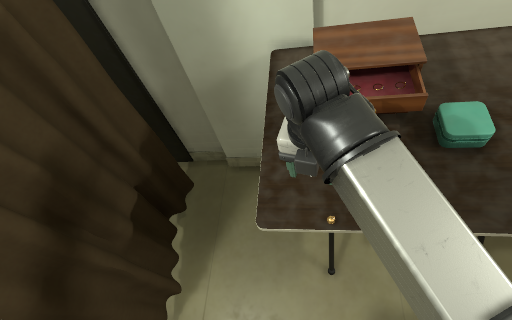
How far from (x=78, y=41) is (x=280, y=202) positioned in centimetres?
70.3

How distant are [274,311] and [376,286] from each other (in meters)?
0.428

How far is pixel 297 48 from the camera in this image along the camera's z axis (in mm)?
946

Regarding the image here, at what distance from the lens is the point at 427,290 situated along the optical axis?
241mm

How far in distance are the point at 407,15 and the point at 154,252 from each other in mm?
1195

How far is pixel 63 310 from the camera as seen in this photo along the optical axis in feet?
2.374

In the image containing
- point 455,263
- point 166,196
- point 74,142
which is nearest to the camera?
point 455,263

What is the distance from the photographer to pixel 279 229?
638 mm

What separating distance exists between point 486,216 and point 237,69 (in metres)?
0.835

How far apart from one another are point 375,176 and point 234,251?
47.37 inches

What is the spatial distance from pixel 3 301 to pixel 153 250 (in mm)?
567

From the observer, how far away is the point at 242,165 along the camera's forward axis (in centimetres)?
162.4

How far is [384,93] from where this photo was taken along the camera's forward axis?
64.2cm

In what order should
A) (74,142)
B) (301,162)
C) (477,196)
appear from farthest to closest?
(74,142), (477,196), (301,162)

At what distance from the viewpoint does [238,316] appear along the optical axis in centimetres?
123.5

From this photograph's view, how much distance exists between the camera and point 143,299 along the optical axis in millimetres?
1094

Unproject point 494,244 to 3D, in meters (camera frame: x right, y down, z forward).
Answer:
(0.971, 0.344, 1.205)

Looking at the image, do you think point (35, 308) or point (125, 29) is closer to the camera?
point (35, 308)

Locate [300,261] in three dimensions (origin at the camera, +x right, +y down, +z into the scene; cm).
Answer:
(19.7, 44.9, 130.8)

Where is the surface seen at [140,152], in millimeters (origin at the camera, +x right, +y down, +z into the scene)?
(-442, -29, 1133)

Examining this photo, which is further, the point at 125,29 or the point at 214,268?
the point at 214,268

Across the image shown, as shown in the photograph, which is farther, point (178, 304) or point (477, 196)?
point (178, 304)

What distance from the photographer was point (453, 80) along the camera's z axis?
76.5 cm
